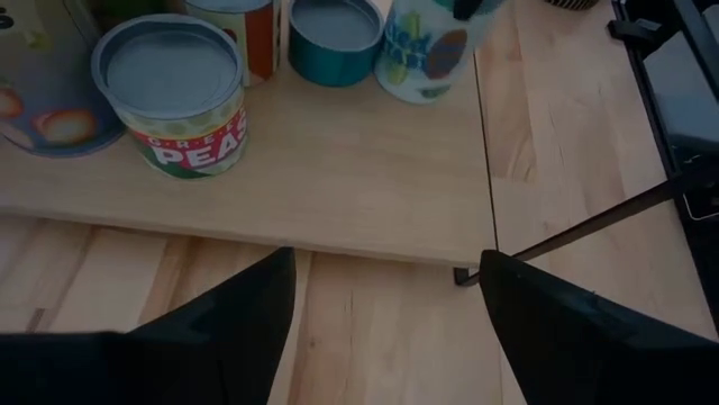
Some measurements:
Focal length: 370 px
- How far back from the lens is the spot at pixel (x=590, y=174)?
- Around 13.6 in.
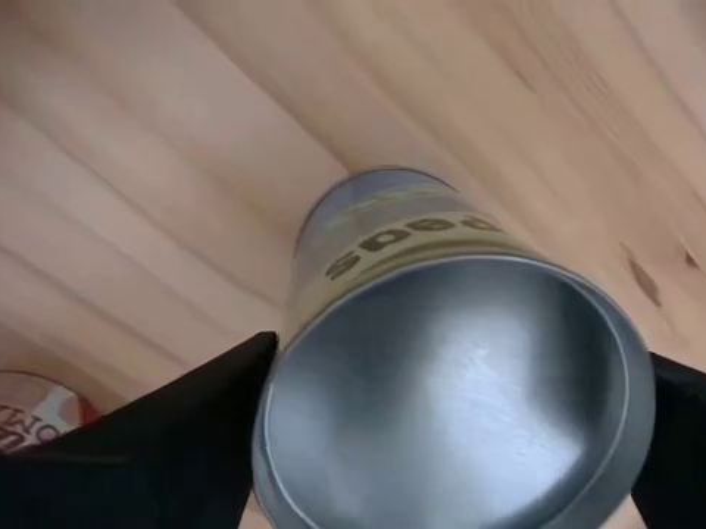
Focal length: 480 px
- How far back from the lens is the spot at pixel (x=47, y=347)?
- Around 6.7 in.
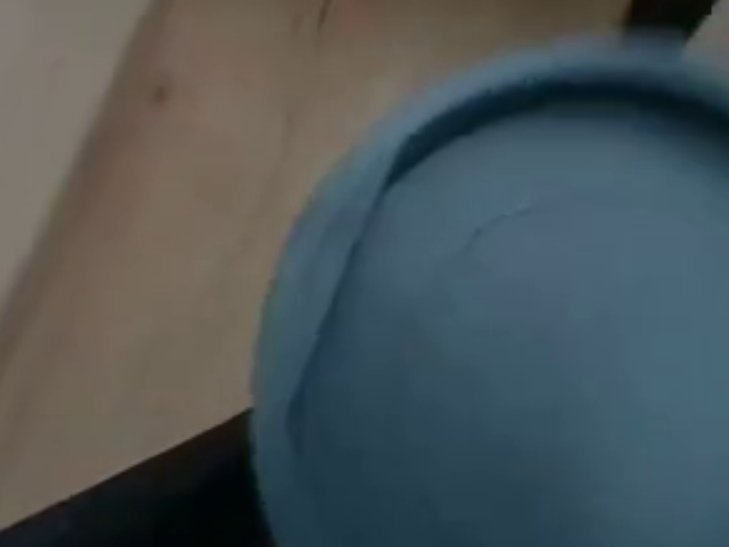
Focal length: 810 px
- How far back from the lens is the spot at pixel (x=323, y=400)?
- Around 3.2 in.
